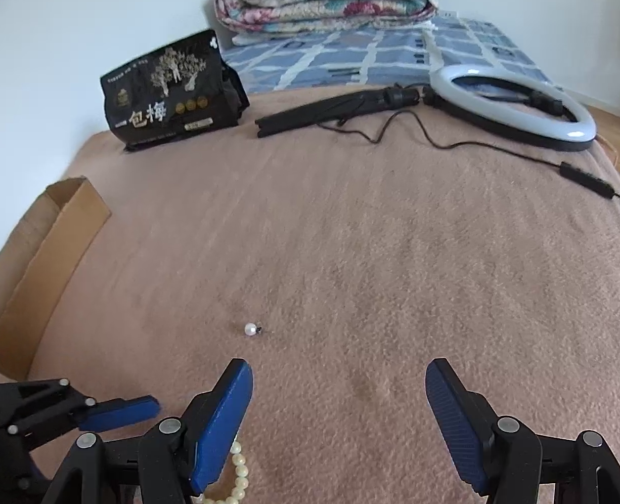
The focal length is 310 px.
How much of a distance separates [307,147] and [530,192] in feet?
0.771

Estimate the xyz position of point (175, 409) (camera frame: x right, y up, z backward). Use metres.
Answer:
(-0.092, -0.101, -0.174)

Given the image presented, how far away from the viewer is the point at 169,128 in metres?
0.419

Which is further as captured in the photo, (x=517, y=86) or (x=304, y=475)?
(x=517, y=86)

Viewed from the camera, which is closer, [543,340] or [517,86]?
[543,340]

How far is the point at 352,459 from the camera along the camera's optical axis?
5.40 inches

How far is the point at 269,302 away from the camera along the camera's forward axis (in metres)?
0.212

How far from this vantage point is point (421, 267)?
0.670 ft

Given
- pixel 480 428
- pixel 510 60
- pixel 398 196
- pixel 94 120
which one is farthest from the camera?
pixel 94 120

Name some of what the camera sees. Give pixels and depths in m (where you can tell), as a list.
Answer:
- black snack bag [168,92]: 0.383 m
- cardboard box [37,269]
- ring light [518,107]

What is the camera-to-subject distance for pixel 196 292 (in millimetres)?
232

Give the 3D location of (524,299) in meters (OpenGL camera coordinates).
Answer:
(0.142, -0.029, -0.169)

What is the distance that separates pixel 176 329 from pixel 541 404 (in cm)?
25.1

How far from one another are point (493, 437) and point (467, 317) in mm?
123

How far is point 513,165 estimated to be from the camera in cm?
25.6

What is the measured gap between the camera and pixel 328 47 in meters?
0.677

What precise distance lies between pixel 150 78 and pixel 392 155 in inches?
14.56

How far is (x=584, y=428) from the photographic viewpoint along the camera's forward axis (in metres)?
0.106
